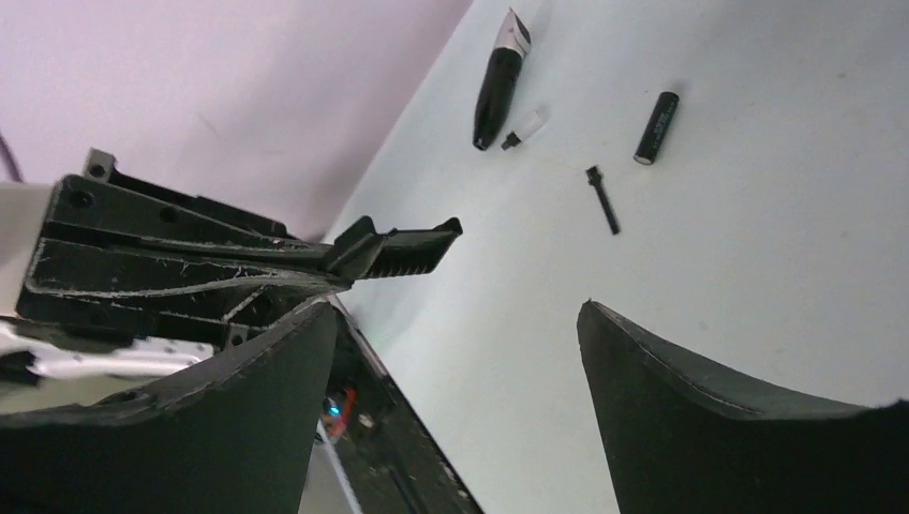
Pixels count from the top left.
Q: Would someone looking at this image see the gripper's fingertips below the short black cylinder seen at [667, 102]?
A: yes
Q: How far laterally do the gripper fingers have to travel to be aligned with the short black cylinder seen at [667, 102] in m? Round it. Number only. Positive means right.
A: 0.19
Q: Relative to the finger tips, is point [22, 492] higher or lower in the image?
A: lower
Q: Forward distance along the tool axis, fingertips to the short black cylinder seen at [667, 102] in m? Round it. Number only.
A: 0.29
